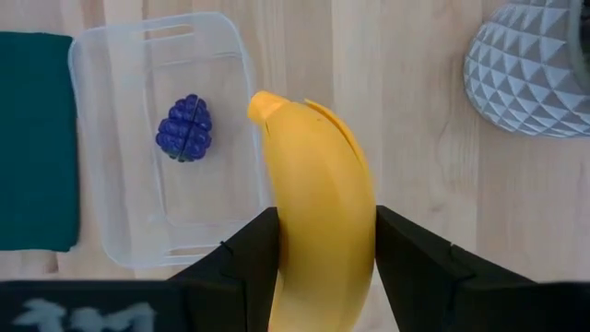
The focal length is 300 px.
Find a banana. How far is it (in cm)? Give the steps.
Location: (316, 162)
Endpoints: (278, 213), (374, 204)
Apparent size = √((374 - 278)² + (213 - 204)²) = 96 px
Actual size ≈ 3.0 cm
Distance from the camera = focal length · actual size / apparent size = 300 · 3.0 / 96 = 9.4 cm
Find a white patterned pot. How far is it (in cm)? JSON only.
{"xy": [527, 77], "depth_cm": 20.0}
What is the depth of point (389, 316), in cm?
32.4
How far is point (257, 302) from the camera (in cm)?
7.0
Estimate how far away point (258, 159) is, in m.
0.315
